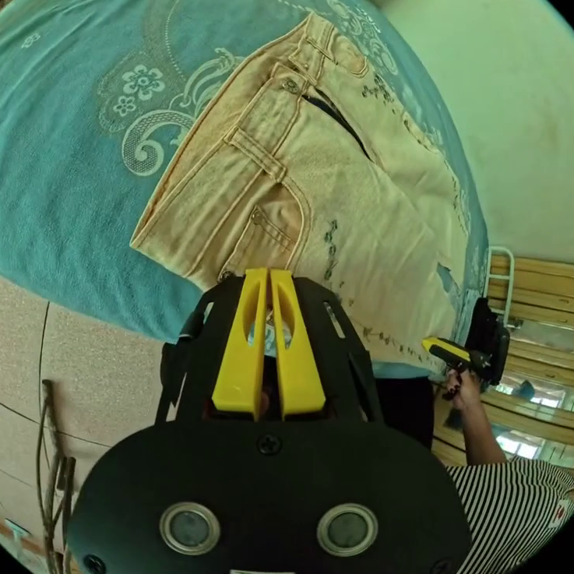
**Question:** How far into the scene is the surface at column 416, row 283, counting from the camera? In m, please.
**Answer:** roughly 0.426 metres

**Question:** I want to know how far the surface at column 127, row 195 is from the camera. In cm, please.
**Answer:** roughly 13.4 centimetres

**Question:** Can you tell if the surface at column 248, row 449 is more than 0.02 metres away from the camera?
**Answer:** yes

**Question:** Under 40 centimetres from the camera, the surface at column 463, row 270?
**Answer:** no

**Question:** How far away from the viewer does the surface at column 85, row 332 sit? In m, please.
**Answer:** roughly 0.544 metres

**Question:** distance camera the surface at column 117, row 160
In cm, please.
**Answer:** roughly 12.3 centimetres

